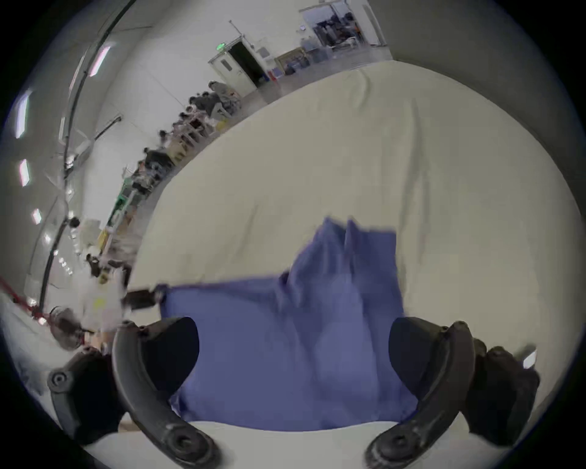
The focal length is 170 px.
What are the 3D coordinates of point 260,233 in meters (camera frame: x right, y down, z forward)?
(-0.066, -0.003, 0.346)

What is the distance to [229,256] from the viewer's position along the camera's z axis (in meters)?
0.363

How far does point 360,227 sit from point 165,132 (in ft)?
19.086

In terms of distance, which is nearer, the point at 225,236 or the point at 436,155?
the point at 436,155

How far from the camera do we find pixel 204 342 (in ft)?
0.938

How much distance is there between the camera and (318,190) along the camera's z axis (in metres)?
0.321

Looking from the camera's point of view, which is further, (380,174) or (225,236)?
(225,236)

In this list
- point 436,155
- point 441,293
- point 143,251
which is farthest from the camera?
point 143,251

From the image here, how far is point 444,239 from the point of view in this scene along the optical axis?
174 mm

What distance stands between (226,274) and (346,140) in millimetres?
400

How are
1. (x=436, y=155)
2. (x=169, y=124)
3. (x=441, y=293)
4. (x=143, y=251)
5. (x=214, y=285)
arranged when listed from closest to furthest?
(x=441, y=293) < (x=436, y=155) < (x=214, y=285) < (x=143, y=251) < (x=169, y=124)

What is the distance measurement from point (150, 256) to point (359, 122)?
1021 millimetres

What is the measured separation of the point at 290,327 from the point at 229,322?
0.418 feet

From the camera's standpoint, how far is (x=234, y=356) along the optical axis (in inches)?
9.53

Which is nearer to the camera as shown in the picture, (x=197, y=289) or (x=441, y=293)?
(x=441, y=293)

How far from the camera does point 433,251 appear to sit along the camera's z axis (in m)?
0.178

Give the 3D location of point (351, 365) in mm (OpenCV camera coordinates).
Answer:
(73, 162, 166)

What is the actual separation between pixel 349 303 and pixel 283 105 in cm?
88.7

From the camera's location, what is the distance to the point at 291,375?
0.630ft

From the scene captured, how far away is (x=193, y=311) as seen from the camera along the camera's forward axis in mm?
336

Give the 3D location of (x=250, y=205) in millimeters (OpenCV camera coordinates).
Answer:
(-102, -71, 406)

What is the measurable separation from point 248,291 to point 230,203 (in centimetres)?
27.5

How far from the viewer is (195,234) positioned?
0.498m
